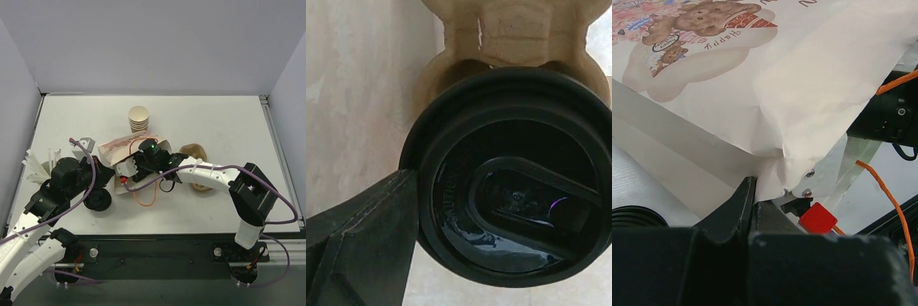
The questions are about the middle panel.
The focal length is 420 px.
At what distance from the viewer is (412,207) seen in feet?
0.485

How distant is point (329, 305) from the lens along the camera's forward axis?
88mm

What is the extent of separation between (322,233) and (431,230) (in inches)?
2.22

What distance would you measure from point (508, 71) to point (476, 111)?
0.74 inches

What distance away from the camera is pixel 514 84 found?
0.140m

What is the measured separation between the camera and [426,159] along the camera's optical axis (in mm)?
142

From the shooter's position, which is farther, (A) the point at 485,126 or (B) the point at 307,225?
(A) the point at 485,126

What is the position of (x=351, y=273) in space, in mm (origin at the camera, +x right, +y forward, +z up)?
(-23, 98, -26)

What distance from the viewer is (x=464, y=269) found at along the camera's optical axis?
150 millimetres

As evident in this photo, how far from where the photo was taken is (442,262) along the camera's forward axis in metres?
0.155

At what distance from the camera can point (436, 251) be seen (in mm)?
150

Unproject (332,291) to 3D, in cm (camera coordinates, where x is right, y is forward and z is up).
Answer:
(-2.5, 8.9, -2.7)

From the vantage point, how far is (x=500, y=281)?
0.150 m

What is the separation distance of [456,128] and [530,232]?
43mm

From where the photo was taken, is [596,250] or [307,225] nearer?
[307,225]

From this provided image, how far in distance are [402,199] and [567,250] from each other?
58mm

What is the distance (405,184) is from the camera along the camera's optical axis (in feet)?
0.459

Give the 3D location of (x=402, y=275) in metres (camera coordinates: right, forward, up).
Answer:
(-0.017, 0.137, -0.038)

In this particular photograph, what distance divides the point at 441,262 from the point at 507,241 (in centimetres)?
2.5

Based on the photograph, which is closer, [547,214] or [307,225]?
[307,225]
